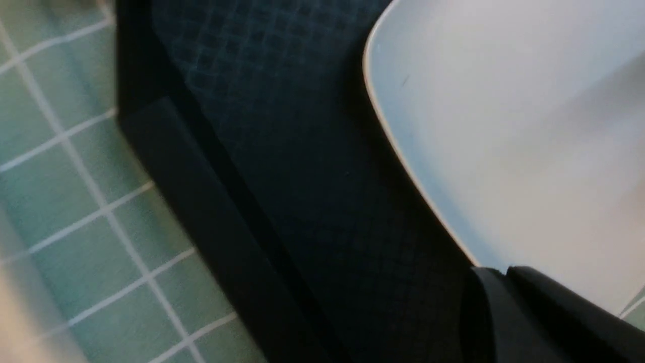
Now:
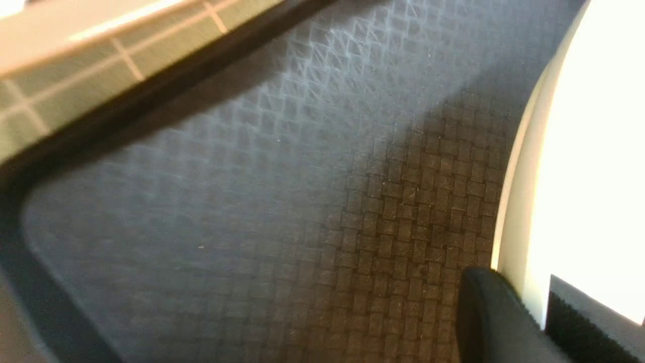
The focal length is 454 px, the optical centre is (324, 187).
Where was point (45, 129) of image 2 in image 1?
out of view
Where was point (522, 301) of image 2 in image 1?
on the gripper
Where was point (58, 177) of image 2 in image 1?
out of view
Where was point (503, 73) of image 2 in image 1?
out of view
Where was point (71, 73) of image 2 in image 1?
out of view
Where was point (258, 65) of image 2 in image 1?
out of view
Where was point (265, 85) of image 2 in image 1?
out of view
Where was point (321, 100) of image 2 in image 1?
out of view
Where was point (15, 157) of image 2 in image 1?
out of view
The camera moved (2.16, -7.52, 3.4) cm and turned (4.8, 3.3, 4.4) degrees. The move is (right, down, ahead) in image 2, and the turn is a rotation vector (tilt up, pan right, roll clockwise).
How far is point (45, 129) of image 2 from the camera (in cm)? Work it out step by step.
In image 1: out of view, so can't triangulate
Estimated depth ~ 18.7 cm
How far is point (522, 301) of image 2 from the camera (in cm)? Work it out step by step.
In image 1: it moves with the camera, so can't triangulate
Estimated depth ~ 10.0 cm
